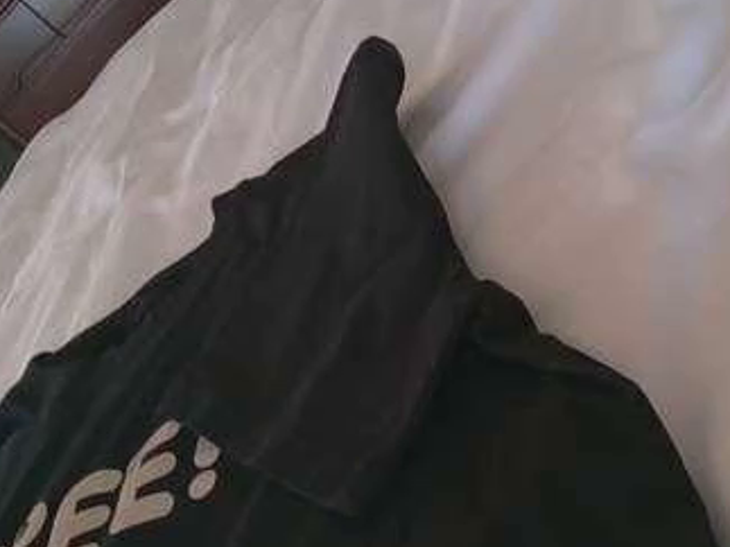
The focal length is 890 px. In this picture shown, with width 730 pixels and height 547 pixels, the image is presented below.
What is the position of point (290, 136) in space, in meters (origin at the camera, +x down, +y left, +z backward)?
(-0.084, 0.045, -0.570)

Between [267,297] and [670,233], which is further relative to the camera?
[267,297]

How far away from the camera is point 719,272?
23.0 cm

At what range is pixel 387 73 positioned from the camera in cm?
43.2

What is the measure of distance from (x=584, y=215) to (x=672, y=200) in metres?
0.03

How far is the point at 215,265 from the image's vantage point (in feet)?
1.65

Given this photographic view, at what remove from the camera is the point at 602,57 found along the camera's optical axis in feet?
1.13

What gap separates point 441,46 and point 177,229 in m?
0.23

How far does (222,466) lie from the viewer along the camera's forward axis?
350 millimetres

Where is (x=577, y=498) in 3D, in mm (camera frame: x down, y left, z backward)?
(56, -53, -211)

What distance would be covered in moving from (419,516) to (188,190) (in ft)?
1.44

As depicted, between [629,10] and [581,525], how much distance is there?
0.23 metres

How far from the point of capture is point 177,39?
117.1cm

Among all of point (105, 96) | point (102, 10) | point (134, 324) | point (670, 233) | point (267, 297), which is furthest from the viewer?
point (102, 10)

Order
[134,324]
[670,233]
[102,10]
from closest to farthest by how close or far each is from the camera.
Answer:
[670,233], [134,324], [102,10]

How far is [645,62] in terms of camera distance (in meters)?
0.32

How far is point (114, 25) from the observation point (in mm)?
2915

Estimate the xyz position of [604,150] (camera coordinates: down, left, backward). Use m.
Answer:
(-0.042, -0.083, -0.305)

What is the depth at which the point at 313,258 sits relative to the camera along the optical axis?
15.91 inches

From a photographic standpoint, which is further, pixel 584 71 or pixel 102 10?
pixel 102 10

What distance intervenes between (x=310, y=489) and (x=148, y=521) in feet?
0.32

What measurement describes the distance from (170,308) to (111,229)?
0.26 metres

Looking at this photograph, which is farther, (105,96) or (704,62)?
(105,96)
